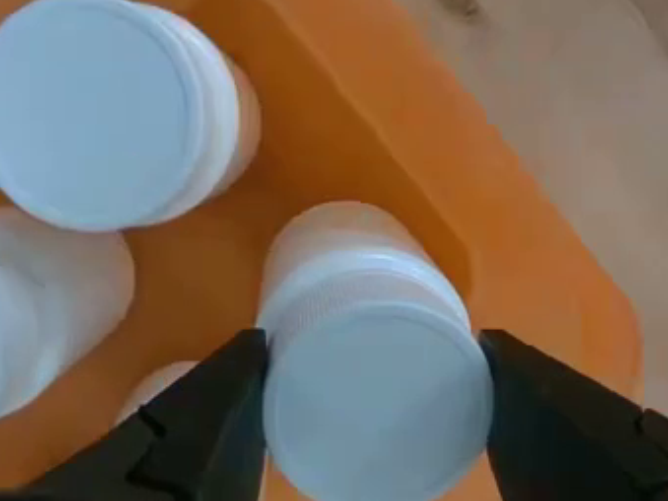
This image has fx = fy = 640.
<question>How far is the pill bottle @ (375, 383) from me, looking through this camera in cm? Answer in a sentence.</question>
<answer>I'd estimate 9.6 cm.</answer>
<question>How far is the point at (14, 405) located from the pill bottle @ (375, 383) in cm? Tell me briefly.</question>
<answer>roughly 6.2 cm</answer>
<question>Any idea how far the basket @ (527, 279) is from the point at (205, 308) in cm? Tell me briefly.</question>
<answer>Around 8.7 cm, point to point.</answer>
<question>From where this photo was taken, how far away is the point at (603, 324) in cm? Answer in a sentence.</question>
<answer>The point at (603, 324) sits about 17.7 cm away.</answer>
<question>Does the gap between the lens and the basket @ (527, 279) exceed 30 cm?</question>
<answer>no</answer>
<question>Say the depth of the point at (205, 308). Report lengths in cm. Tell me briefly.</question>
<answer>17.3 cm, roughly.</answer>
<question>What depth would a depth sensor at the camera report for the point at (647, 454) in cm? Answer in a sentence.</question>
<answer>I'd estimate 6.4 cm.</answer>
